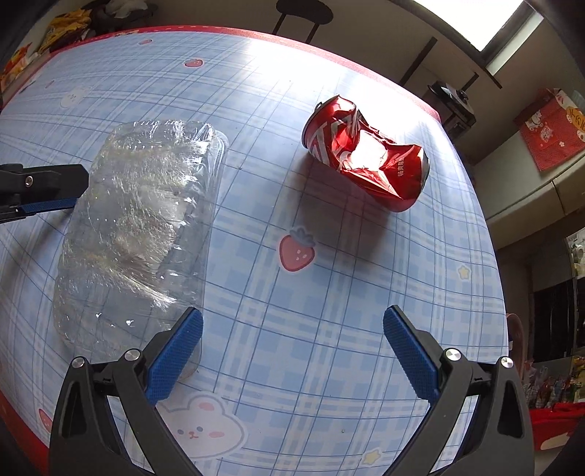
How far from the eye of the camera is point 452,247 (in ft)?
0.611

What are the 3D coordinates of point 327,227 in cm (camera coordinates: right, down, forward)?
(2.6, -1.2, 16.0)

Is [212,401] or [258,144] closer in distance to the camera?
[212,401]

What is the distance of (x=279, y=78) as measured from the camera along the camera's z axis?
215 millimetres

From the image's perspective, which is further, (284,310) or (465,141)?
(465,141)

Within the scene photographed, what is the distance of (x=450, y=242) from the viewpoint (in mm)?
188

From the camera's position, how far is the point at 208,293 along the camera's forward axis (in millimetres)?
125

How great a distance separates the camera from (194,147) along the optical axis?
0.155 m

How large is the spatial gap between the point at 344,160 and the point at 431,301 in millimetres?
137

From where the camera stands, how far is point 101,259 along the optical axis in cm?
11.1

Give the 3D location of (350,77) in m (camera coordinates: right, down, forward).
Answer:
(0.089, -0.248, 0.261)

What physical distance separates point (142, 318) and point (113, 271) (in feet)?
0.120

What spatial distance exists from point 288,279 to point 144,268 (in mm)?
92

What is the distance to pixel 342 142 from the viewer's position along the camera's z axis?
0.141 m

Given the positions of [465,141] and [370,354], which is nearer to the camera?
[370,354]

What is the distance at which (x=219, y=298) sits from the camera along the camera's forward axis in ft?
0.414

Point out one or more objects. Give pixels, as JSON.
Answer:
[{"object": "chair", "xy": [303, 14]}]

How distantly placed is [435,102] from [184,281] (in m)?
1.120
